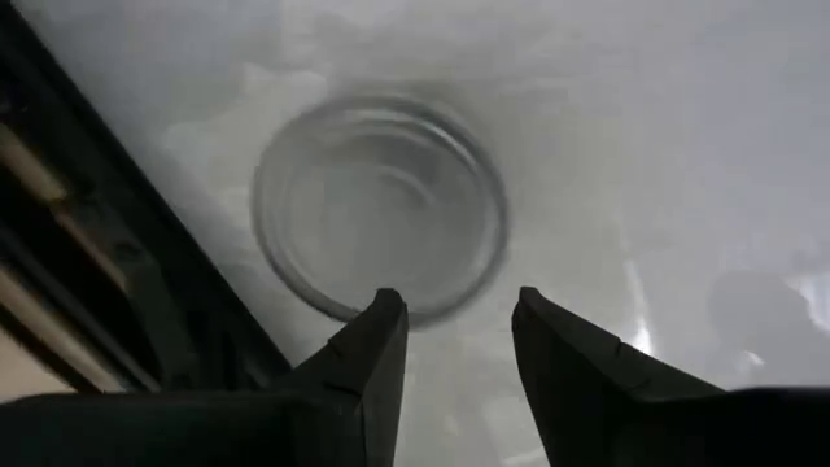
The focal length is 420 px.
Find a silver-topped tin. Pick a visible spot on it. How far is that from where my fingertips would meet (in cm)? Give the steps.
Where the fingertips would meet: pixel (457, 311), depth ≈ 11.0 cm
Silver-topped tin: pixel (379, 209), depth ≈ 19.4 cm
Forward = object depth - fingertip depth = 19.4 - 11.0 = 8.4 cm
Right of the fingertips ≈ -2.8 cm
Down from the fingertips ≈ -3.2 cm
Straight-line distance = √(forward² + right² + down²) = √(8.4² + (-2.8)² + (-3.2)²) = 9.4 cm
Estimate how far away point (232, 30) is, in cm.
16.0
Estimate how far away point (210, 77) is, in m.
0.169
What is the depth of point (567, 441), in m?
0.075
